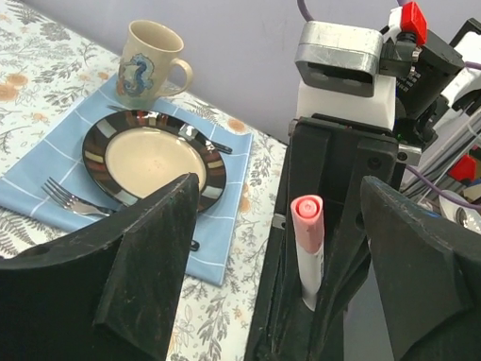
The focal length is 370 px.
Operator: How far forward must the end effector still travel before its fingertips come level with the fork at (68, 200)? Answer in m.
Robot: 0.158
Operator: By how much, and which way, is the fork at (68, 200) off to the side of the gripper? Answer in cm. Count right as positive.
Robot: -27.7
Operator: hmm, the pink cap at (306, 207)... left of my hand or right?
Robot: right
